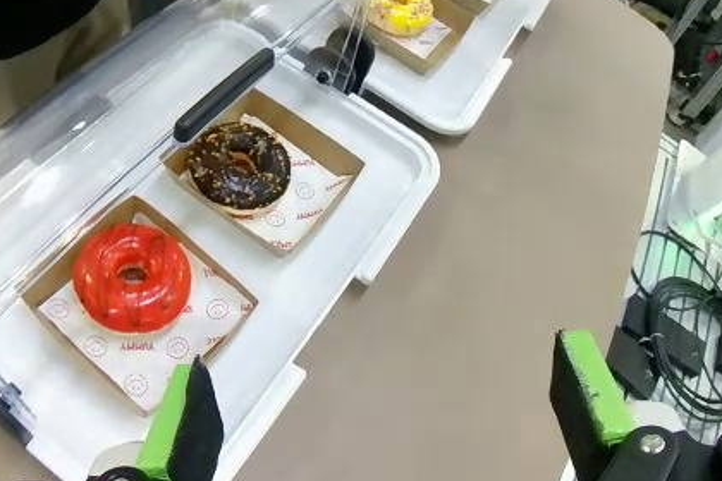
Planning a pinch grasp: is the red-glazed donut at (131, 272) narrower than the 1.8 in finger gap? No
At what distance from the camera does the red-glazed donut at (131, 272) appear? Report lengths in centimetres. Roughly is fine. 50 cm
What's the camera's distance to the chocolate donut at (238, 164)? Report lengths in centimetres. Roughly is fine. 59 cm
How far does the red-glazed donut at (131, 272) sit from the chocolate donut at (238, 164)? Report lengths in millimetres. 151 mm
